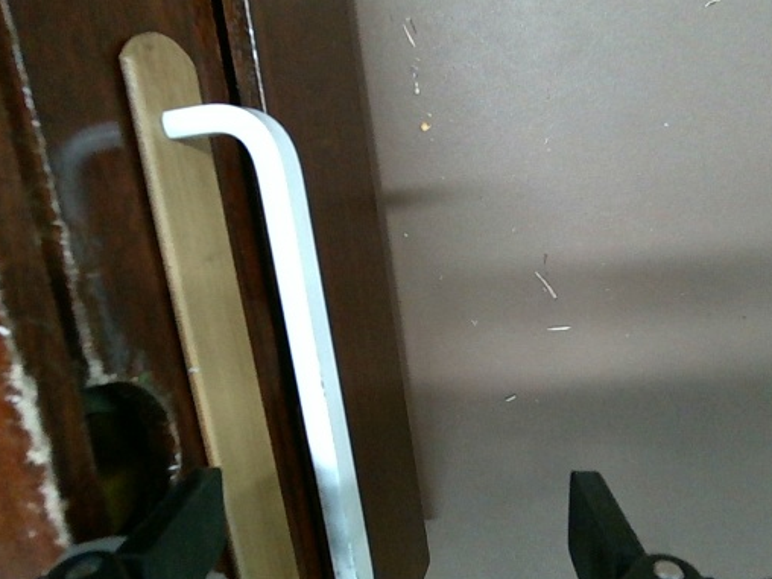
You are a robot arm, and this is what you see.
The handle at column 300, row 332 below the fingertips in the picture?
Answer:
No.
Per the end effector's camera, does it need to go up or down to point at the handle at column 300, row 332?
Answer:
Up.
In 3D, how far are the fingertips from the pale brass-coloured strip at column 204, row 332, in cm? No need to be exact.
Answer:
7 cm.
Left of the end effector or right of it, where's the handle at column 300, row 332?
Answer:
Left.
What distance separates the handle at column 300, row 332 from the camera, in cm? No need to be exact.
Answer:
16 cm.
